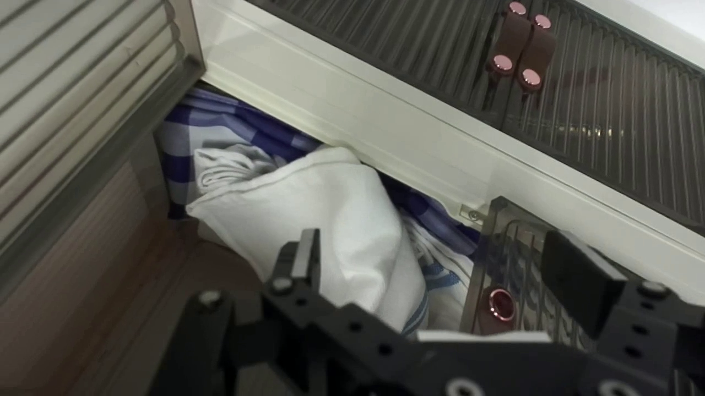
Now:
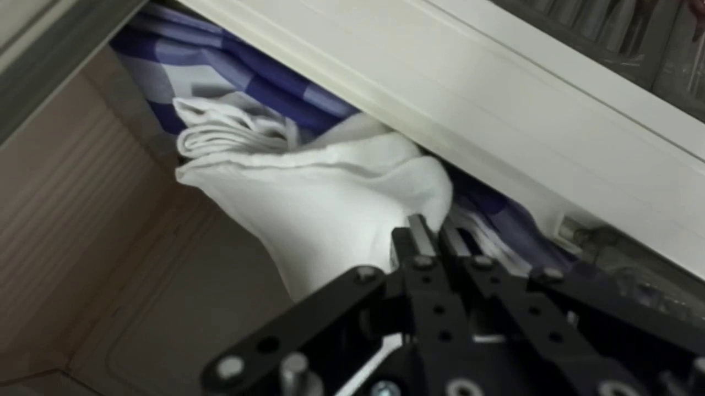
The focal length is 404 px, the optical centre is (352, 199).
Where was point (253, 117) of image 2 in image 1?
[252, 160]
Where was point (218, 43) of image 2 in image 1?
[232, 110]
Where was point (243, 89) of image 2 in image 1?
[250, 140]
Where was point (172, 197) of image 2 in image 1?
[153, 247]
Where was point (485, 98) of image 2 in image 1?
[407, 137]
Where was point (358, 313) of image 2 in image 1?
on the gripper
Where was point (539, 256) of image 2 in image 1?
[456, 240]
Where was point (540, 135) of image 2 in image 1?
[442, 156]
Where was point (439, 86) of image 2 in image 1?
[380, 130]
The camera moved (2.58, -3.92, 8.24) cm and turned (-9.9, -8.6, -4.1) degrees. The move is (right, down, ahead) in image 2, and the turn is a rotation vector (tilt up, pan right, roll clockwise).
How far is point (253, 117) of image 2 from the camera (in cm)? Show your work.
Match in image 1: (252, 160)
Lens distortion: small
With the camera's turn undone = (252, 160) rotated by (9.9, 8.6, 4.1) degrees = (318, 84)
Disparity in x = 318 - 253 = 65 px
Pixels from centre = 318 - 352 = -34 px
Depth = (focal length · move right - pixels from centre · move ahead) / disparity = (404 · 2.58 - (-34) · 8.24) / 65 = (1042.32 - (-280.16)) / 65 = 1322.48 / 65 = 20.3 cm
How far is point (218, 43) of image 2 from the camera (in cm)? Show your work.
Match in image 1: (232, 110)
Lens distortion: small
With the camera's turn undone = (232, 110) rotated by (9.9, 8.6, 4.1) degrees = (300, 31)
Disparity in x = 300 - 218 = 82 px
Pixels from centre = 300 - 352 = -52 px
Depth = (focal length · move right - pixels from centre · move ahead) / disparity = (404 · 2.58 - (-52) · 8.24) / 82 = (1042.32 - (-428.48)) / 82 = 1470.8 / 82 = 17.9 cm
